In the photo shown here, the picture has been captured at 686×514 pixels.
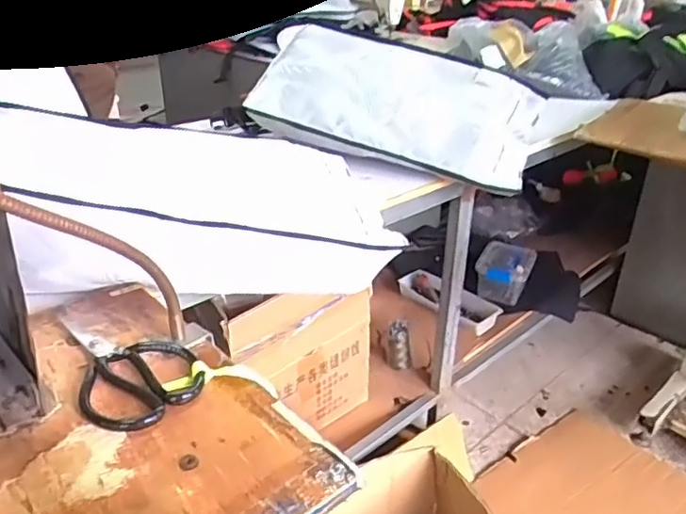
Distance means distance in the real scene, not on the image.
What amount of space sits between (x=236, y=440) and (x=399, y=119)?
791 mm

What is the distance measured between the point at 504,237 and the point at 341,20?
126.9 centimetres

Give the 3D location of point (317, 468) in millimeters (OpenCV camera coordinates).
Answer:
(-20, 161, 460)

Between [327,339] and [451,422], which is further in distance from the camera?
[451,422]

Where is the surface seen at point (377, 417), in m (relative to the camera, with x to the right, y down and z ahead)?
(0.081, 0.376, 1.412)

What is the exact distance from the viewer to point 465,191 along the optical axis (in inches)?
47.61

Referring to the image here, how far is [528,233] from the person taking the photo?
2.162m

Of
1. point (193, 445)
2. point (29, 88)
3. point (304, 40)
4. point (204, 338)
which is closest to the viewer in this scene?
point (193, 445)

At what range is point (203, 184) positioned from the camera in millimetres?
846

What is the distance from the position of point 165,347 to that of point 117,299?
5.75 inches

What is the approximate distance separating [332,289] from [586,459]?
0.950 metres

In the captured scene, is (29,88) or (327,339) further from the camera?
(29,88)

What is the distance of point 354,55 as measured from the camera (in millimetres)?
1241

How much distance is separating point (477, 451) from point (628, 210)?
987 mm

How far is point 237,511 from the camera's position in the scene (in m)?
0.425

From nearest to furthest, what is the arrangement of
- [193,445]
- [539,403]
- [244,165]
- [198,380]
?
[193,445] → [198,380] → [244,165] → [539,403]

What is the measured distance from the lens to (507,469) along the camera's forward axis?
144.7 cm

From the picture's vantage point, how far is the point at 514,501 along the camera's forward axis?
141.1cm

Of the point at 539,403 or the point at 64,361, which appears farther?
the point at 539,403

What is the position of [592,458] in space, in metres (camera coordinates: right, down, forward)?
(0.590, 0.478, 1.427)

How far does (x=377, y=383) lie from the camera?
1.433 meters

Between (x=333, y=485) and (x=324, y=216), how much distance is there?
0.440 metres

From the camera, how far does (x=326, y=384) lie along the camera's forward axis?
4.216ft
